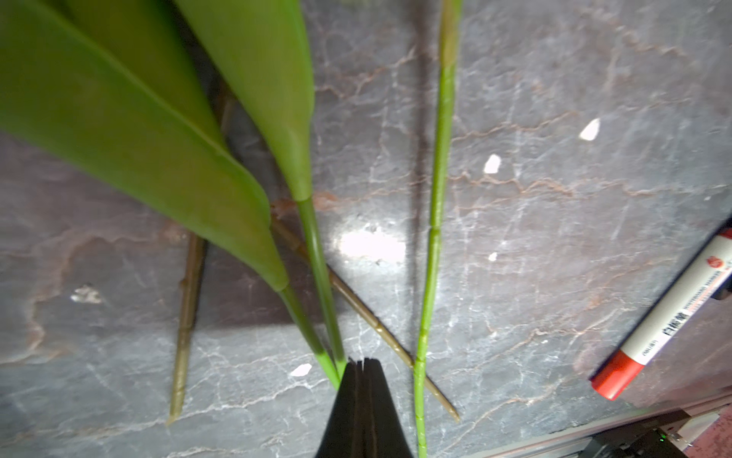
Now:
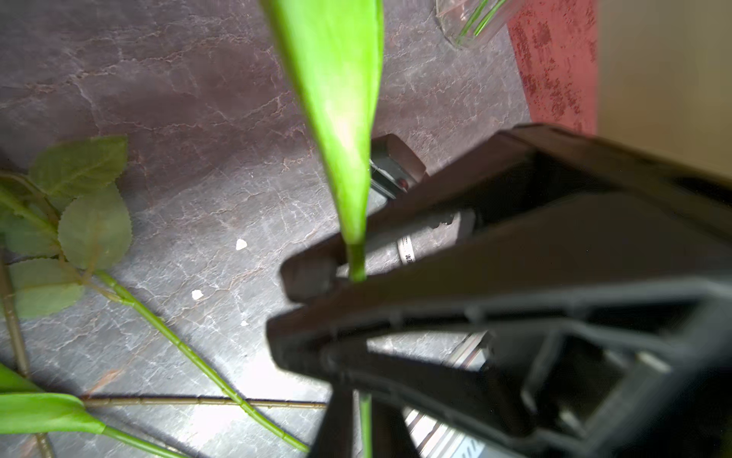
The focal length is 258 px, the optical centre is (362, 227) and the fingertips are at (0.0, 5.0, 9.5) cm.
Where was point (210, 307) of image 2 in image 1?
[487, 200]
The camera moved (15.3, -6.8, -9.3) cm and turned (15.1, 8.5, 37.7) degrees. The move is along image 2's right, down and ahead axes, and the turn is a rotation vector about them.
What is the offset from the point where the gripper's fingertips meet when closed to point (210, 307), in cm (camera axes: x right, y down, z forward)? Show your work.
Match in image 1: (487, 200)
Lens distortion: small
Without the rotation = (487, 200) rotated by (-15.1, -8.5, -37.7) degrees = (424, 209)
Parallax in x = 424 - 210 = 214 px
Pixels from centre = 424 - 362 = 62 px
Depth = (focal length · move right - pixels from centre · move ahead) / parallax = (258 · 15.3 - 62 · (-9.3)) / 214 = (3947.4 - (-576.6)) / 214 = 4524 / 214 = 21.1 cm
Right of the camera ≈ -12.5 cm
Down from the camera ≈ 6.2 cm
From the fingertips = (right, down, depth) - fingertips = (-12.5, 6.2, 21.1) - (0.0, 5.0, 9.5) = (-12.5, 1.2, 11.6) cm
Between the fingers? no
